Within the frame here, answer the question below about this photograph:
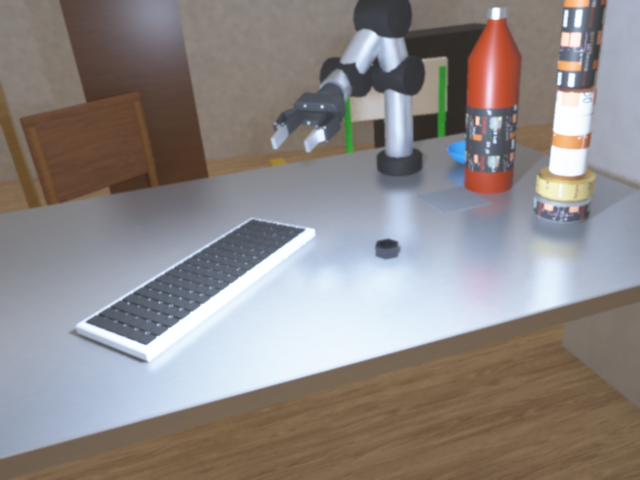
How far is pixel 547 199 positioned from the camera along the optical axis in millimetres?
859

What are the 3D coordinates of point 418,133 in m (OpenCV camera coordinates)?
(0.589, -0.637, 3.250)

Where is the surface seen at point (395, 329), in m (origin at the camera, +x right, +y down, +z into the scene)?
(0.089, 0.105, 0.640)

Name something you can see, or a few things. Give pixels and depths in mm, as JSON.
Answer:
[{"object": "bottle", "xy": [492, 107], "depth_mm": 926}]

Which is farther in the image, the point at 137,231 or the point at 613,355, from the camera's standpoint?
the point at 613,355

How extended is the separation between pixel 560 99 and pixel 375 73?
0.380 m

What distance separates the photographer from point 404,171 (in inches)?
43.70

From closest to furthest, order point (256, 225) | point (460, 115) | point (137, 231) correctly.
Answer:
point (256, 225)
point (137, 231)
point (460, 115)

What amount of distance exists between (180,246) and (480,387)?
1136 mm

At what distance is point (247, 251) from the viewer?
2.696ft

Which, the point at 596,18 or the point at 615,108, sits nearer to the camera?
the point at 596,18

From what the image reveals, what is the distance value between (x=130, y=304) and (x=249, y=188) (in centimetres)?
47.0

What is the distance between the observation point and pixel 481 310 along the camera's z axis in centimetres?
66.0

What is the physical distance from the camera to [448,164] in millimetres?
1159

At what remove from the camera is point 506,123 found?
93.8 centimetres

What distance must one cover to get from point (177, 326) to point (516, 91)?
26.57 inches

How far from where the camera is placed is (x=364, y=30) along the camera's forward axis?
1000 mm

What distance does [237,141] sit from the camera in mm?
4089
